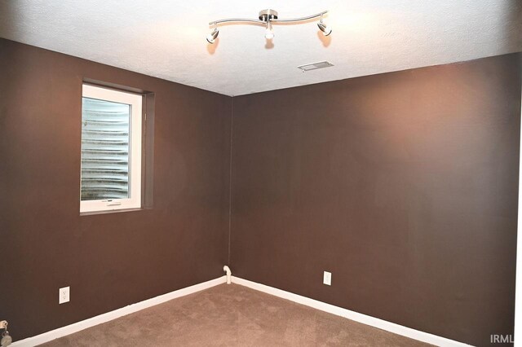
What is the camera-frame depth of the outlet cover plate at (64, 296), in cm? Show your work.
Opposite edges: (64, 287), (64, 303)
True span parallel to the image plane ≈ 12.6 cm
Span in the image = 303 - 287 = 16 px
Focal length ≈ 370 px
Distance = focal length · true span / span in the image = 370 · 12.6 / 16 = 291.4 cm
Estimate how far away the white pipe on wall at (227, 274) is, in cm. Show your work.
Opposite edges: (226, 265), (230, 284)
True span parallel to the image plane ≈ 21.5 cm
Span in the image = √((230 - 226)² + (284 - 265)²) = 19 px
Distance = focal length · true span / span in the image = 370 · 21.5 / 19 = 418.7 cm
